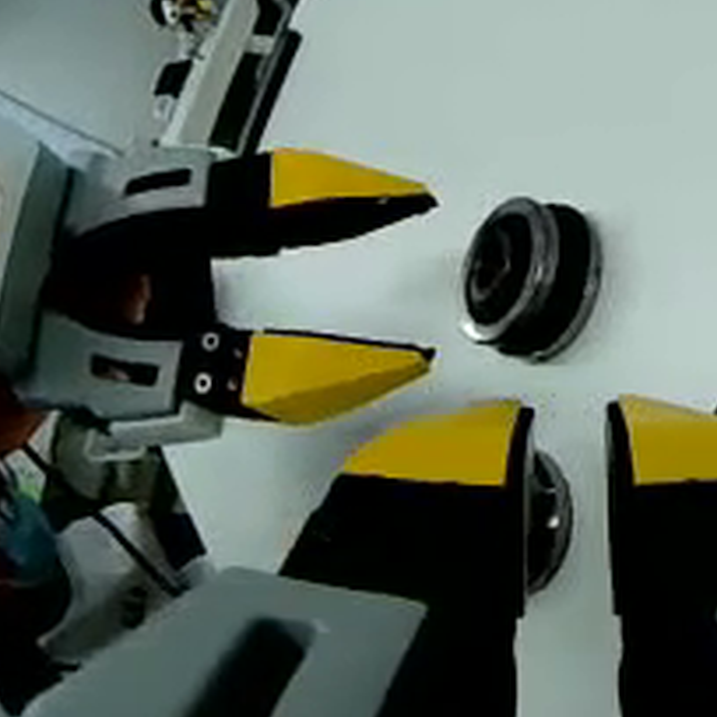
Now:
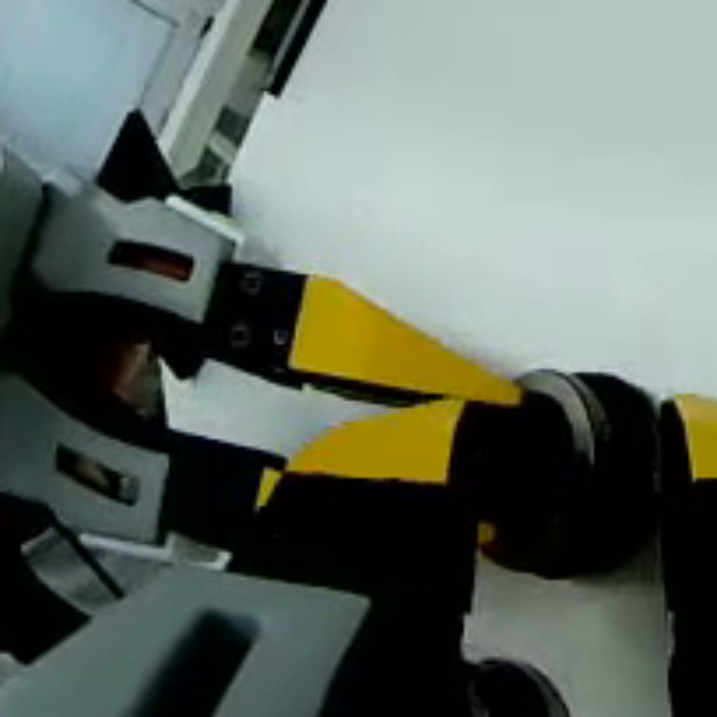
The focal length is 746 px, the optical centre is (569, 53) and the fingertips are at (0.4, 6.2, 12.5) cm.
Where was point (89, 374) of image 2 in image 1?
[113, 302]
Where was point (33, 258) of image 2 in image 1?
[65, 215]
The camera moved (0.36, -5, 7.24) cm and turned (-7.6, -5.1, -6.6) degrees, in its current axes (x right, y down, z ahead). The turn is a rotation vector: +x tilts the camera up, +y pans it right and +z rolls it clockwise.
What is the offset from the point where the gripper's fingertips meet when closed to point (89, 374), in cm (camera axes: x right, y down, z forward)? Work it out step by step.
Match in image 1: (113, 302)
Lens distortion: too large to triangulate
Estimated depth ≈ 14.6 cm
Right of the camera ≈ -12.0 cm
Down from the camera ≈ 8.0 cm
From the fingertips = (right, down, depth) - fingertips = (-12.0, 8.0, 14.6) - (0.4, 6.2, 12.5) = (-12.4, 1.8, 2.1) cm
Between the fingers? no
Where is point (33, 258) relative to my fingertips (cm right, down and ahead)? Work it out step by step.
Match in image 1: (65, 215)
Lens distortion: too large to triangulate
Estimated depth ≈ 13.9 cm
Right of the camera ≈ -12.8 cm
Down from the camera ≈ 4.9 cm
From the fingertips = (right, down, depth) - fingertips = (-12.8, 4.9, 13.9) - (0.4, 6.2, 12.5) = (-13.2, -1.3, 1.4) cm
Between the fingers? no
